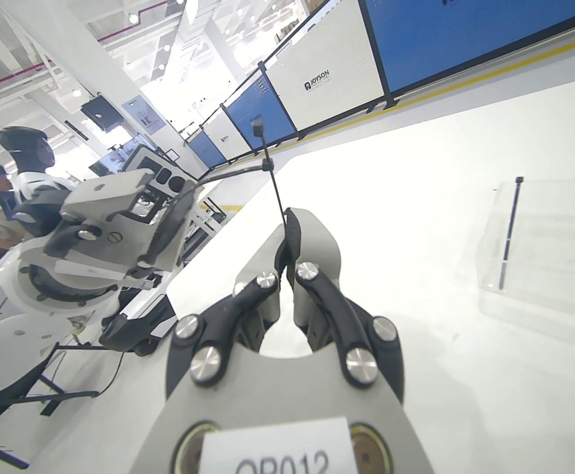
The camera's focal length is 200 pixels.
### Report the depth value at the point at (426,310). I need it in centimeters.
18.5 centimeters.

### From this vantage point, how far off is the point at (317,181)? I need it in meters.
0.482 meters.

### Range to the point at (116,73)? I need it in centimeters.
298.6 centimeters.

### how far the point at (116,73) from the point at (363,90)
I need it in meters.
3.618 meters.

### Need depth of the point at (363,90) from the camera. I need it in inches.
85.3 inches.

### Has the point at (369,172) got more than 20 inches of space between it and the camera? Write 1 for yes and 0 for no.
0

